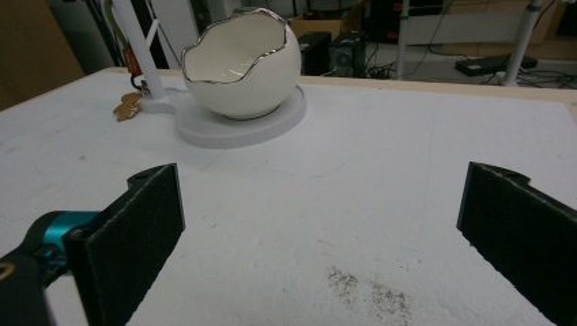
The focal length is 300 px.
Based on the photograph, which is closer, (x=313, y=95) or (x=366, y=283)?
(x=366, y=283)

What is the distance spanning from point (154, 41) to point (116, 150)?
1.212 meters

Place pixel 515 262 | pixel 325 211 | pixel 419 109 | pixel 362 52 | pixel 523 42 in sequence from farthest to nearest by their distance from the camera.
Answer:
pixel 362 52
pixel 523 42
pixel 419 109
pixel 325 211
pixel 515 262

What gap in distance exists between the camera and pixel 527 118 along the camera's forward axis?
30.0 centimetres

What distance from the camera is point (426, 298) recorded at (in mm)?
169

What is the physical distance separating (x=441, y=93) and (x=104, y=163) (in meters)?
0.413

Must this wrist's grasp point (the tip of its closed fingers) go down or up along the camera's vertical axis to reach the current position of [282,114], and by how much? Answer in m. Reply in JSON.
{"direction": "up", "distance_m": 0.064}

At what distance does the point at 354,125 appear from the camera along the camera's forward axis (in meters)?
0.329

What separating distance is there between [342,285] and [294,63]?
231 millimetres

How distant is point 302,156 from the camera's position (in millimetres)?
294

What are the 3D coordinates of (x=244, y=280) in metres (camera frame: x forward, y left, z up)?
(0.191, 0.028, -0.076)

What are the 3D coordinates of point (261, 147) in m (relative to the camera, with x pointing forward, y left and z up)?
(0.316, 0.028, 0.017)

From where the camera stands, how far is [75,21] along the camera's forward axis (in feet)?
6.078

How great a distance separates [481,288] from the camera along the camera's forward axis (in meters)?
0.170

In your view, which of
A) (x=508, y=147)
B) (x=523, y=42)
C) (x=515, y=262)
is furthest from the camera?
(x=523, y=42)

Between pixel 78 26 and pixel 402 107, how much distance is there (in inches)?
89.40

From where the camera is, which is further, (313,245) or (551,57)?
(551,57)

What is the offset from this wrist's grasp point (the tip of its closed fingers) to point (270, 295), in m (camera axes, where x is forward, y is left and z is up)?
(0.068, 0.020, -0.073)

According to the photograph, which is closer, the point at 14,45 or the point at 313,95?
the point at 313,95

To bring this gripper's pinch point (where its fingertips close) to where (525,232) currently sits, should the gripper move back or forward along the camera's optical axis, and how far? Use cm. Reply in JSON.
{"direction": "back", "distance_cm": 4.1}

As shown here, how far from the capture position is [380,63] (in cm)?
215.6

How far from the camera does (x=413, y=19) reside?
4.857ft

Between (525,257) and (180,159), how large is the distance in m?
0.301

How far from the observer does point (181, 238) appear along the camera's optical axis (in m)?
0.226

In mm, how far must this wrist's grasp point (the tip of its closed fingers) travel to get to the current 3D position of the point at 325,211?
125

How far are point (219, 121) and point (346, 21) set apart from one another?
2.231 metres

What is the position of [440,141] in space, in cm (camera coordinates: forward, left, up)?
(28.5, -14.8, 2.1)
